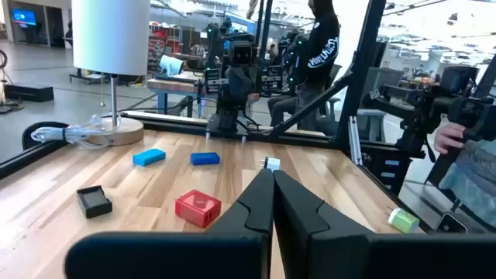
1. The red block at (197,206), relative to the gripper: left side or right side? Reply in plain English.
The side of the gripper that the red block at (197,206) is on is the left.
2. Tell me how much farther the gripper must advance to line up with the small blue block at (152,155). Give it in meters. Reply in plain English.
Ignoring sideways offset, the small blue block at (152,155) is ahead of the fingertips along the approach axis by 0.343 meters.
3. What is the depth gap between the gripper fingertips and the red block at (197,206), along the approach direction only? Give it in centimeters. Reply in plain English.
Depth-wise, along the approach, the red block at (197,206) lies in front of the fingers by 19.3 centimeters.
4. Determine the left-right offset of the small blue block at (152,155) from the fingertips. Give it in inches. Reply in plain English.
The lateral move that lines the hand up with the small blue block at (152,155) is 7.8 inches to the left.
